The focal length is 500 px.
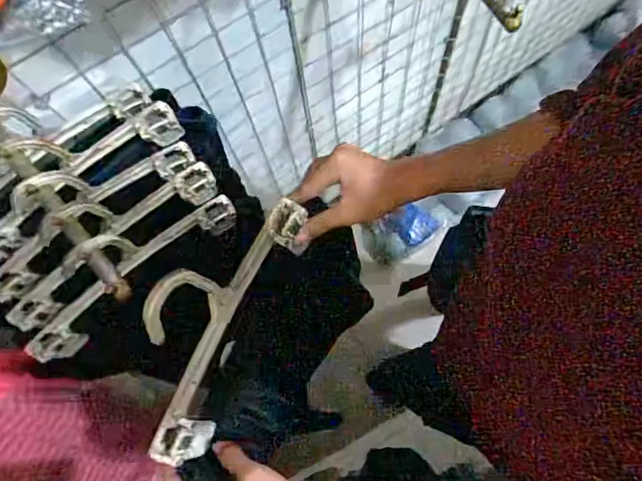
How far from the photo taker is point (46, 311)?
50.0cm

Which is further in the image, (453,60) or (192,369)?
(453,60)

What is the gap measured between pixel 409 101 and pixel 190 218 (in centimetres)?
72.7

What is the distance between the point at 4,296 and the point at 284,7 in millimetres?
461

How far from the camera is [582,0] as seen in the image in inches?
46.64

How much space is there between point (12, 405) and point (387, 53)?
0.788 metres

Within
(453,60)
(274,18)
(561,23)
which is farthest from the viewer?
(561,23)

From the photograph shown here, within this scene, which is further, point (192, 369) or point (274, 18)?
point (274, 18)

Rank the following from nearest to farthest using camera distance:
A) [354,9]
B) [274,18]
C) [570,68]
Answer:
[274,18], [354,9], [570,68]

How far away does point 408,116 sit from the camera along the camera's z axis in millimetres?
1154

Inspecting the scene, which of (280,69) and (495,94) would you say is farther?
(495,94)

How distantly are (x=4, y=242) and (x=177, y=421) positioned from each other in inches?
10.92

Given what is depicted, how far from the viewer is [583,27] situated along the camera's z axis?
1.328m

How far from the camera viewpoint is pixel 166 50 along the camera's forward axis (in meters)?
0.569

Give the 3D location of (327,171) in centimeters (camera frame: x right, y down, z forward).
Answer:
(0.6, -6.3, 45.1)

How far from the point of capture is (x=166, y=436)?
413 millimetres

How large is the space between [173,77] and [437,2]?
47.2 cm

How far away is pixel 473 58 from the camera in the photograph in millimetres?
1095

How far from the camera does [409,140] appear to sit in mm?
1294

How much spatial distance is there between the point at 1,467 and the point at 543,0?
1316mm

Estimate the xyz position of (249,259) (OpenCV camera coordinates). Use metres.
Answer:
(-0.063, 0.017, 0.441)

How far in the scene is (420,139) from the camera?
134.9cm

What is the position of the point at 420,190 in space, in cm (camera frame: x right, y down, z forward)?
(9.3, -4.6, 46.4)
